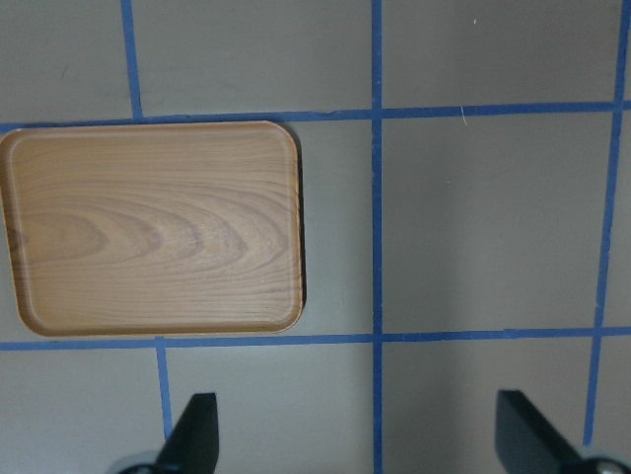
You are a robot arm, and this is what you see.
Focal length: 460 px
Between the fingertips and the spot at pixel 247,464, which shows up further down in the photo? The spot at pixel 247,464.
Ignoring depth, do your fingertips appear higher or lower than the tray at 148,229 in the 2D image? Lower.
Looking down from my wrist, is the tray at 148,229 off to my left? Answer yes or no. Yes.
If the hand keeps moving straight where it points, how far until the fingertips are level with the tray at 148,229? 0.330 m.
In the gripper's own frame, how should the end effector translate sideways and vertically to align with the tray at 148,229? 0.193 m to the left, 0.032 m up.
